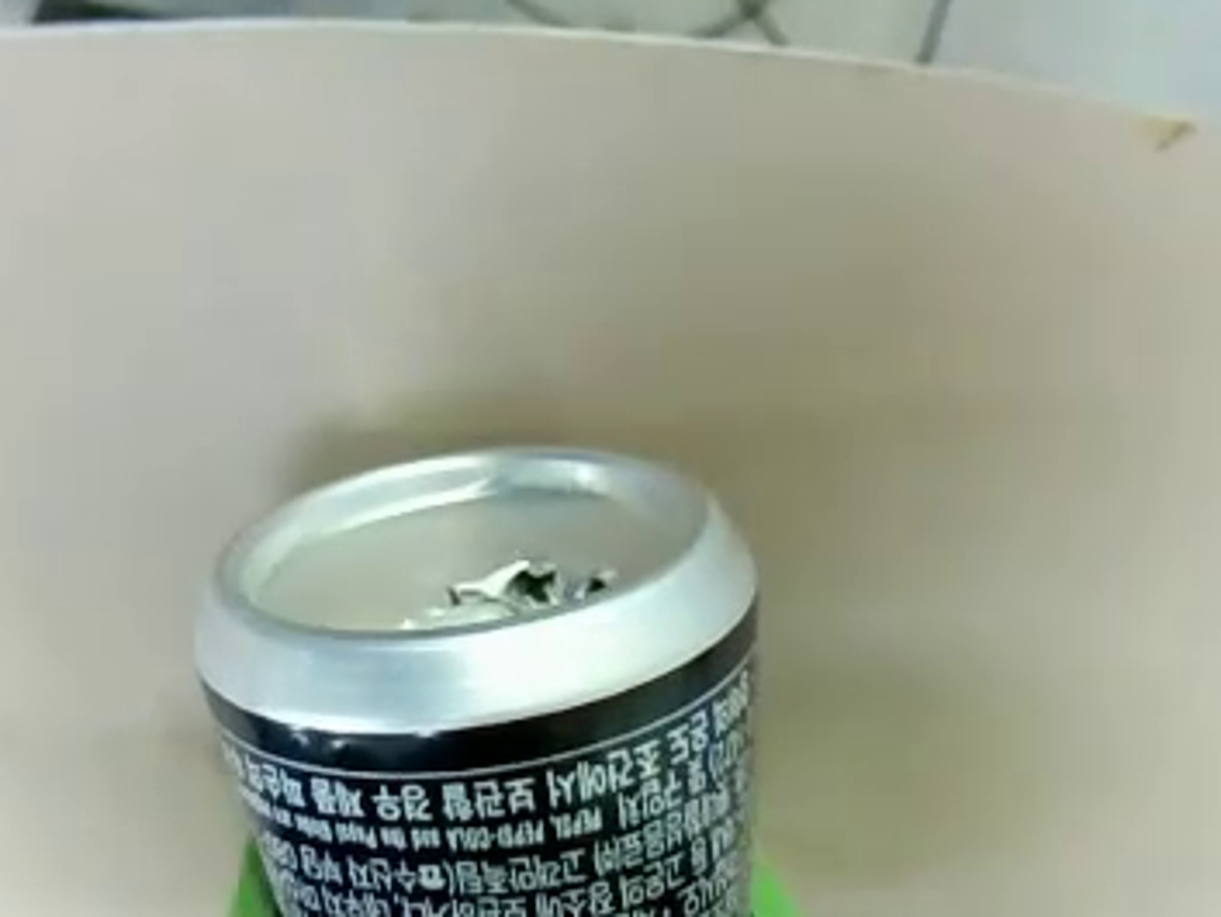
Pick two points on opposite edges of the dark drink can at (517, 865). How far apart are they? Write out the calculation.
Real size ≈ 4.2 cm
Edge pixels: (264, 865), (748, 865)
Size in pixels = 748 - 264 = 484 px
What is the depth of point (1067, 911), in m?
0.16
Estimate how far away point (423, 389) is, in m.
0.13
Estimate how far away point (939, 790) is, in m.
0.15
